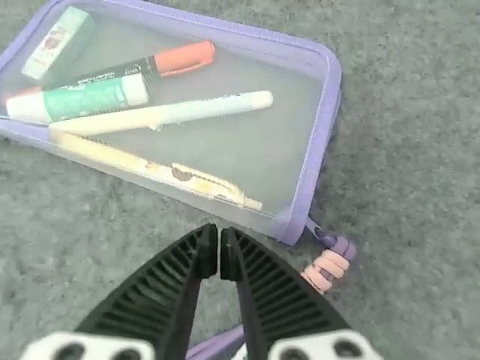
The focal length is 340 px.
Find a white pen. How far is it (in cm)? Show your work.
Pixel: (172, 113)
Edge pixels: (60, 131), (273, 100)
Size in pixels = √((273 - 60)² + (131 - 100)²) = 215 px
True size ≈ 14.1 cm
Depth = focal length × true size / size in pixels = 340 × 14.1 / 215 = 22.3 cm
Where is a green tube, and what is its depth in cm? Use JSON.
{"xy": [83, 99], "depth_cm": 22.7}
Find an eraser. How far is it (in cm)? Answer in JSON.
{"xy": [57, 44], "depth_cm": 24.5}
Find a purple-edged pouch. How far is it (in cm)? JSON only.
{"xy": [263, 151], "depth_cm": 22.0}
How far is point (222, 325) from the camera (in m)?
0.187
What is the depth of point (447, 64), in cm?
24.6
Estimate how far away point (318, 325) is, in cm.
8.3
